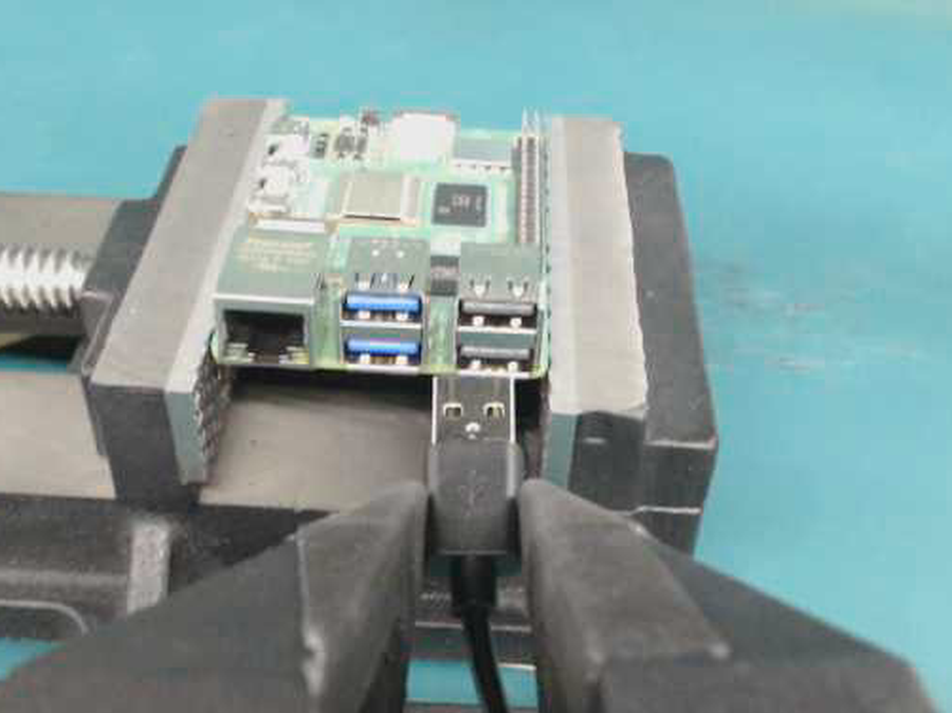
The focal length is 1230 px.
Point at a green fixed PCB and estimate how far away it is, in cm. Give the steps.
Position in the image: (387, 251)
Edge pixels: (233, 236), (542, 246)
Size in pixels = √((542 - 233)² + (246 - 236)²) = 309 px
Physical size ≈ 5.2 cm
Distance = focal length · physical size / size in pixels = 1230 · 5.2 / 309 = 20.7 cm
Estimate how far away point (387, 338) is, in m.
0.20
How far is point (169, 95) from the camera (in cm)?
38.3
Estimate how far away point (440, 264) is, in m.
0.22
